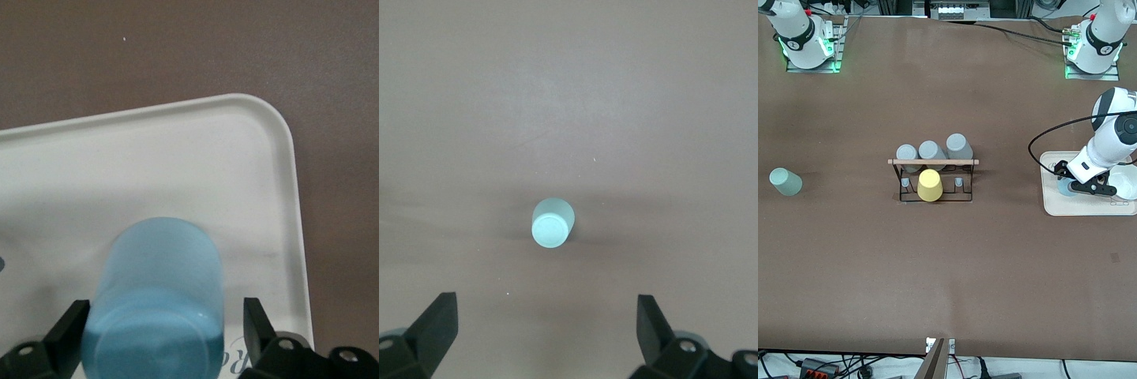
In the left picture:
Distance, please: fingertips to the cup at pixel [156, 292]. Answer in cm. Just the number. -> 5.2
